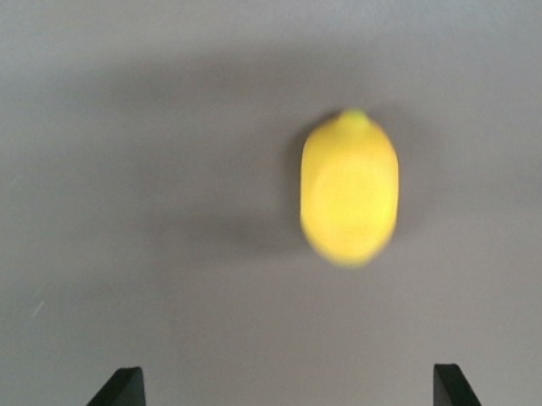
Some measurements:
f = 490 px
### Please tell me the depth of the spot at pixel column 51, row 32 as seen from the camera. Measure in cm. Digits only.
30.8

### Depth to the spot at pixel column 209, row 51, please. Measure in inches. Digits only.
11.8

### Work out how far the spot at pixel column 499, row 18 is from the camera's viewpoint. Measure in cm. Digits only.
27.4

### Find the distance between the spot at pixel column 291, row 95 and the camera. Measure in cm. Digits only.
30.5

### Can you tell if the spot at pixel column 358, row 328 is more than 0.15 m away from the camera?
Yes

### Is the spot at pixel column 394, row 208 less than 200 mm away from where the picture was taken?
No

